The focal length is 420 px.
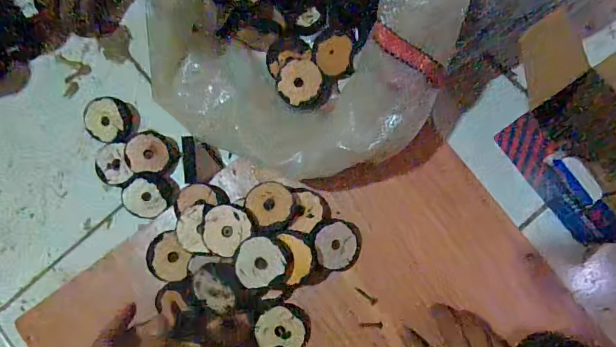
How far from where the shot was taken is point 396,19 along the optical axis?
0.996 ft

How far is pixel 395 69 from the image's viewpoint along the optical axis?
327mm

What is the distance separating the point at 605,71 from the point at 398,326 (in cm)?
29.6

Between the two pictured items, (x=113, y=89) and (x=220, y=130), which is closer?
(x=220, y=130)

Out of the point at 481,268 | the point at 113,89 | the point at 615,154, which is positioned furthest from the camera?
the point at 113,89

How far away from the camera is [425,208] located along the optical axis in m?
0.434

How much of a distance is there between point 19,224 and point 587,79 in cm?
60.4

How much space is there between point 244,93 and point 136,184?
5.99 inches

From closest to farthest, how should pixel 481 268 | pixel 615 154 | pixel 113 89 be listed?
pixel 615 154 → pixel 481 268 → pixel 113 89

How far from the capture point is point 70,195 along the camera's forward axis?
0.481 m

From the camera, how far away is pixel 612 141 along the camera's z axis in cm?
37.0

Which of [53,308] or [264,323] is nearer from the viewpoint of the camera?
[264,323]

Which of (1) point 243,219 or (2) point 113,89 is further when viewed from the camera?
(2) point 113,89

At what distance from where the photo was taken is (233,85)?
1.452 feet

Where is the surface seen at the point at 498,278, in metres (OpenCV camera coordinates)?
(0.190, 0.105, 0.417)

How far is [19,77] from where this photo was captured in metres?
0.504

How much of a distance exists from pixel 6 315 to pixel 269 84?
0.383m

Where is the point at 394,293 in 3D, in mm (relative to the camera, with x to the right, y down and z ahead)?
(88, 123, 428)

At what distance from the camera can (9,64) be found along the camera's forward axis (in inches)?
19.68

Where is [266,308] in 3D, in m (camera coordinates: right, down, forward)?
(-0.041, 0.133, 0.414)

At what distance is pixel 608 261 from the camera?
41.0 cm

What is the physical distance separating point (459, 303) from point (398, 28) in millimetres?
272

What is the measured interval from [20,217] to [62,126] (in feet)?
0.375
